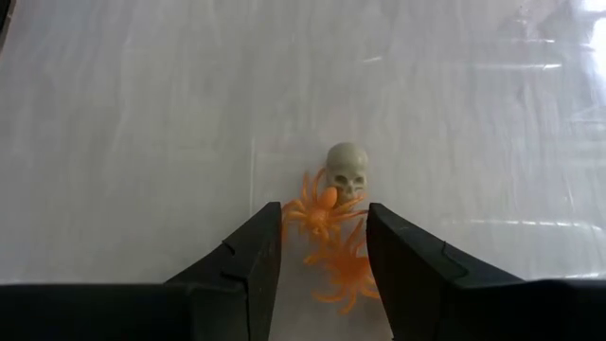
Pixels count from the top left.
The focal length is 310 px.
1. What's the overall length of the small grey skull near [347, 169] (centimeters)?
Estimated 2.3 cm.
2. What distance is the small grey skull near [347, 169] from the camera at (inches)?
The small grey skull near [347, 169] sits about 4.6 in away.
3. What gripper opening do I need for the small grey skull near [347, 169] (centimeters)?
It's about 1.6 cm across.
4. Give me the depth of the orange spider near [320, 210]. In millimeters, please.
Maybe 112 mm.
